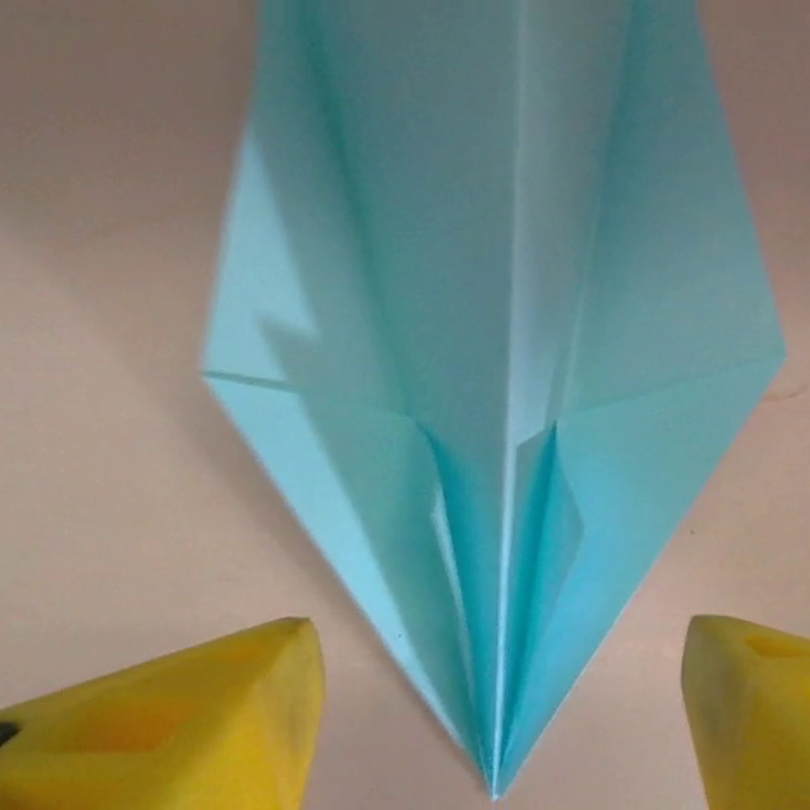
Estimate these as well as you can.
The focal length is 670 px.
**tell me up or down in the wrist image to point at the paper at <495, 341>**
up

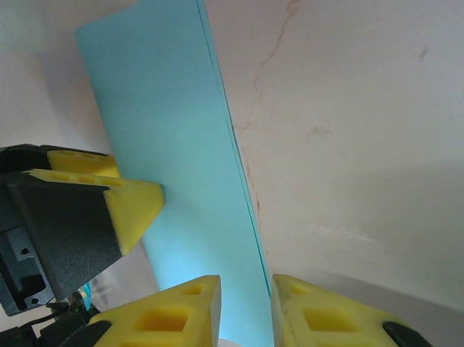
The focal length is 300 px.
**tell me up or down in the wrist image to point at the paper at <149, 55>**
up

